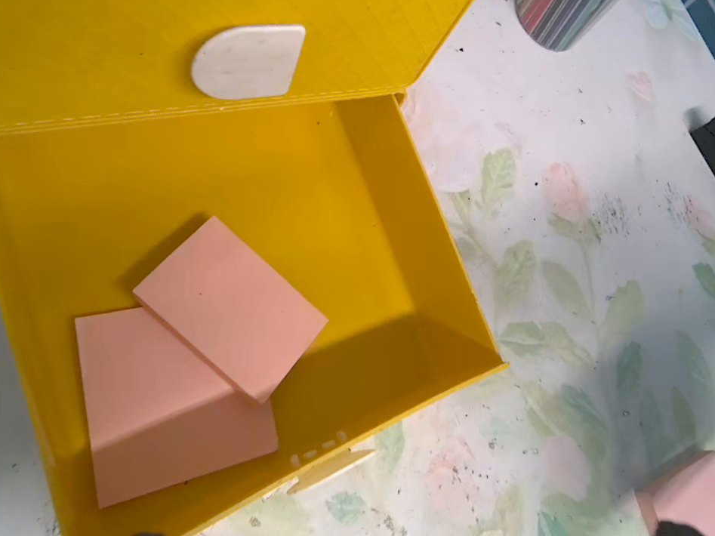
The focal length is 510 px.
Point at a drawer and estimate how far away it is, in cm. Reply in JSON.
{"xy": [20, 38], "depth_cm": 13.9}
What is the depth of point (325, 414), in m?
0.265
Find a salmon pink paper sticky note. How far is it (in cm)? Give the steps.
Location: (217, 293)
Opposite edges: (171, 254), (293, 364)
Size in pixels = sqrt((293 - 171)^2 + (364 - 254)^2) = 164 px
Actual size: about 7.7 cm
Distance from the camera = focal length * actual size / size in pixels = 510 * 7.7 / 164 = 23.9 cm
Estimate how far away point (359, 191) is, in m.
0.311
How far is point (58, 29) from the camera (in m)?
0.141
